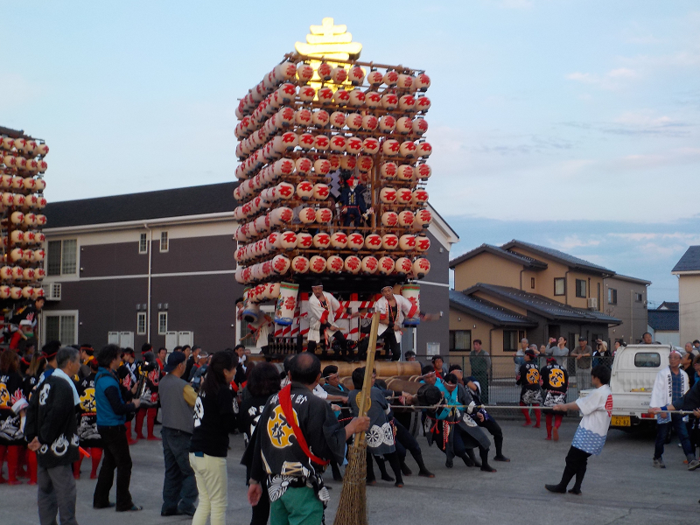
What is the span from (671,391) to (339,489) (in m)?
6.19

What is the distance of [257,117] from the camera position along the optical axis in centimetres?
1938

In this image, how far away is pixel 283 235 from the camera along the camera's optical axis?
16.9m

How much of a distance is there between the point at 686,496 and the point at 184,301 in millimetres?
27596

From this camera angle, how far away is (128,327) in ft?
122

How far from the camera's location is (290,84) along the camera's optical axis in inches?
683

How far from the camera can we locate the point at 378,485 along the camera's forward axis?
1138 centimetres

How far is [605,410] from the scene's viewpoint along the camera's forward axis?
10141 millimetres

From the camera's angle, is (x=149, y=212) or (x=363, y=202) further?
(x=149, y=212)

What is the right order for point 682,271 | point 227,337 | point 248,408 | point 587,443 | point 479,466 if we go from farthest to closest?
point 682,271, point 227,337, point 479,466, point 587,443, point 248,408

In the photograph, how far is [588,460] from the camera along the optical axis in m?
13.7

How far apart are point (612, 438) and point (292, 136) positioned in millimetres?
9245

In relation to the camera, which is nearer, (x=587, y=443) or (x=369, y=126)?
(x=587, y=443)

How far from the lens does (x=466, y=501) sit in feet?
32.9

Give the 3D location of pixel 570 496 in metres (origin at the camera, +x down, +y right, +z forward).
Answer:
(3.07, 2.90, 10.45)

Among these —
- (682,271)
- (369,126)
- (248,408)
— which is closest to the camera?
(248,408)

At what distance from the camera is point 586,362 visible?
67.7ft

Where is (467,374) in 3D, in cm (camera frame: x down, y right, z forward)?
(343, 362, 2448)

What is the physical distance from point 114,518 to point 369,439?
3.56 metres

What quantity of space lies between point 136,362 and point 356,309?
4931 millimetres

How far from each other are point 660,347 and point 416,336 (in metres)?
19.9

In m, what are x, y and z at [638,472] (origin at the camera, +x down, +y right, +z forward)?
(3.29, 4.51, 12.45)

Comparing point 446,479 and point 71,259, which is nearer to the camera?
point 446,479
